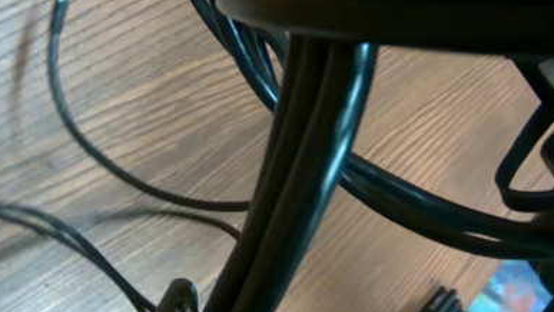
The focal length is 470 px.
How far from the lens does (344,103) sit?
6.1 cm

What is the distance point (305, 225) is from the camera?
0.07 m

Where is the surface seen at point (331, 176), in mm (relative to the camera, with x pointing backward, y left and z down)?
(-64, -7, 3)

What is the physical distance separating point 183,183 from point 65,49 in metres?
0.14

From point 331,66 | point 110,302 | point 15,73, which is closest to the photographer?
point 331,66

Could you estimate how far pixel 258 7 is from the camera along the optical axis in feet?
0.20

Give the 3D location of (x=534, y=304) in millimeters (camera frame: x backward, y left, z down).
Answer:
(-1062, -541, 313)

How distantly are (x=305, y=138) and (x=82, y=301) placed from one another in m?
0.31

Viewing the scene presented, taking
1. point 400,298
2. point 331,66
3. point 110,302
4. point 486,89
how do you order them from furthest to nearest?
1. point 486,89
2. point 400,298
3. point 110,302
4. point 331,66

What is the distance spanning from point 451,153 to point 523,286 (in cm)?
61.5

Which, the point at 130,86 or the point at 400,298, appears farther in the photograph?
the point at 400,298

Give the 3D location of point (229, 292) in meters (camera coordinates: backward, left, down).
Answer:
(-0.073, 0.008, 0.021)

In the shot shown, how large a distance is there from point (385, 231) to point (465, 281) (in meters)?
0.18

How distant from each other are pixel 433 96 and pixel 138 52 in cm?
38.1

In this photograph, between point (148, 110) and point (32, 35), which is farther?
point (148, 110)

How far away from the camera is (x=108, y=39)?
1.092 feet

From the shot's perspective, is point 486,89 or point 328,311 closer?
point 328,311

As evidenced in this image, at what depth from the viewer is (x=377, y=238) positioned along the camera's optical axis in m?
0.52

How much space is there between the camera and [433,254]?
0.58m

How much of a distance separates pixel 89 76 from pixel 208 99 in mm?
101

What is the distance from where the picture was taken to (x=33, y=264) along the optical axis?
0.982 ft

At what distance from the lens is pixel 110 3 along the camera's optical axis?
1.098ft

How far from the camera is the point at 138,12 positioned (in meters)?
0.35
